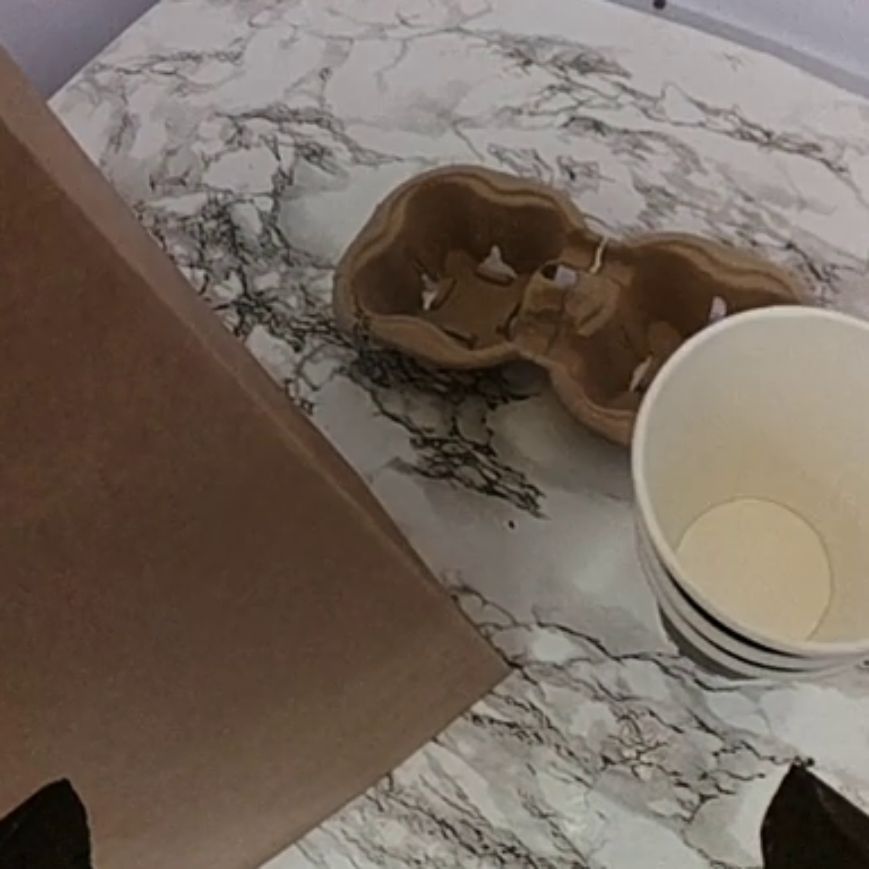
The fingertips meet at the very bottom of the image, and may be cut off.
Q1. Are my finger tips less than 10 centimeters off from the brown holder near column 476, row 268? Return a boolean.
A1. False

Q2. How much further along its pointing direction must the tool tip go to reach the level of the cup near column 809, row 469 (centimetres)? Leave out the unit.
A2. 14.2

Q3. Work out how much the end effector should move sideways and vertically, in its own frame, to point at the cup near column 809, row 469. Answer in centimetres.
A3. 12.6 right, then 2.2 down

